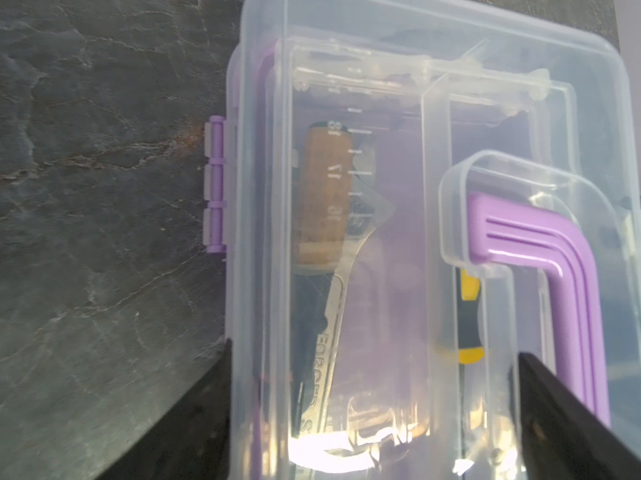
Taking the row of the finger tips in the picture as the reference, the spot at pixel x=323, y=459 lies below it.
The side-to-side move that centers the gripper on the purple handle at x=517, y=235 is 1.9 inches to the right.
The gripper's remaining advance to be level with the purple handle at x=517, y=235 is 0.9 inches.
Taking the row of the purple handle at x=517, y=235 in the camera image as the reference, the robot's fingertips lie below it.
